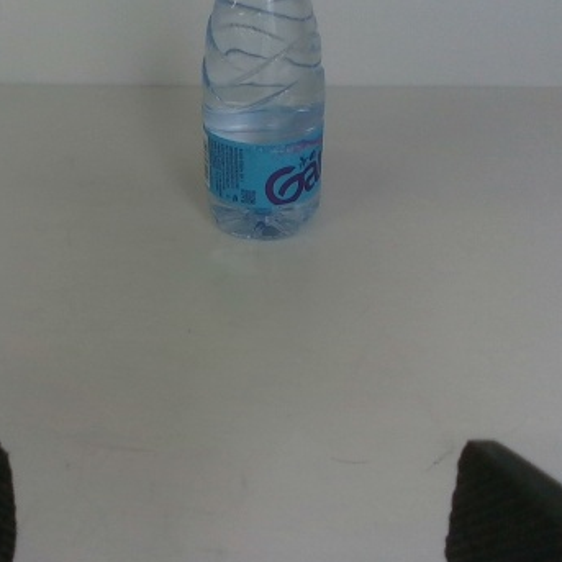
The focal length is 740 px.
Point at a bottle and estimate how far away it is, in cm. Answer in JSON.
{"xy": [262, 63], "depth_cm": 37.6}
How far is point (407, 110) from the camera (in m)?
0.561
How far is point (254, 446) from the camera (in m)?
0.302
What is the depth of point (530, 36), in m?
0.573
